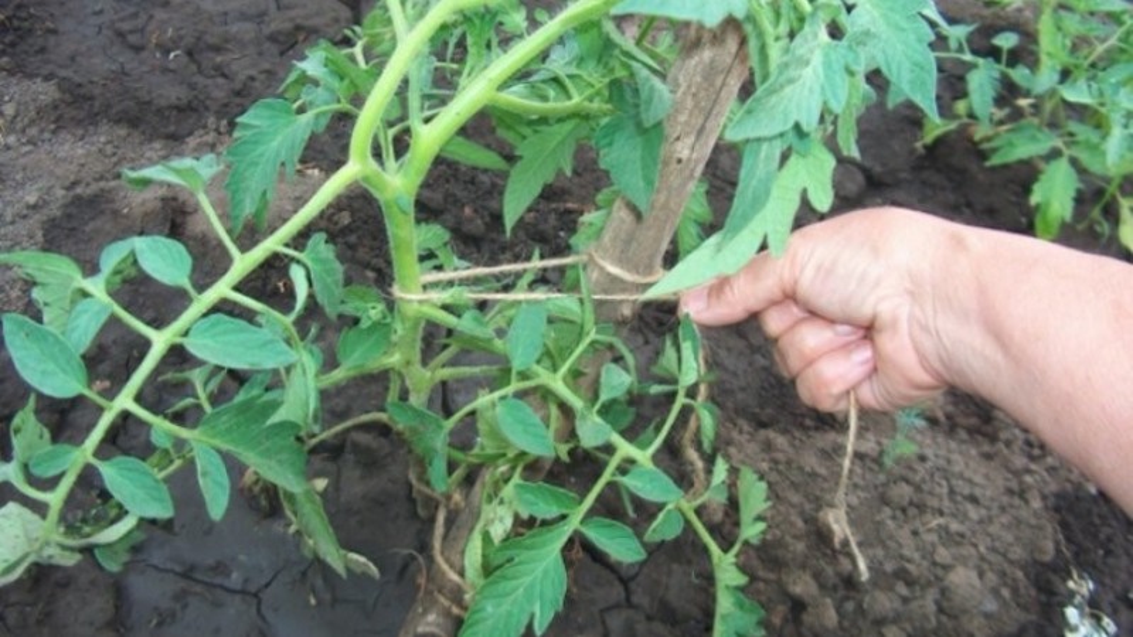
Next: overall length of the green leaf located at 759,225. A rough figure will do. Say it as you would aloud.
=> ninety-seven millimetres
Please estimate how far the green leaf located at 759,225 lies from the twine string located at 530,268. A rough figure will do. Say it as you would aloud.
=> one hundred forty-two millimetres
